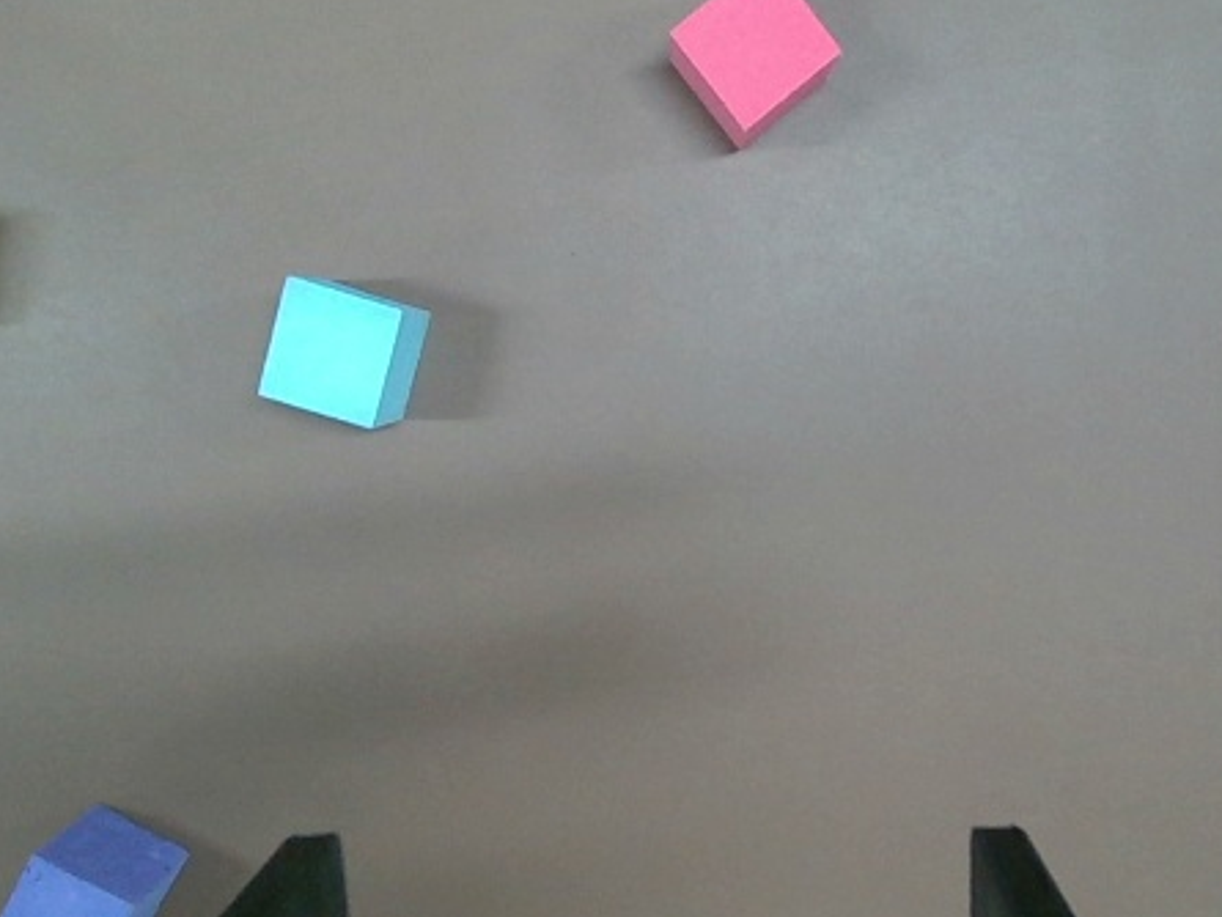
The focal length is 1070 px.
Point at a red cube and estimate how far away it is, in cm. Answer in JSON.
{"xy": [753, 48], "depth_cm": 50.4}
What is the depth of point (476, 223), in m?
0.568
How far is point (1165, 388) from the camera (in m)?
0.582
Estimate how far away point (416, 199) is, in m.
0.566
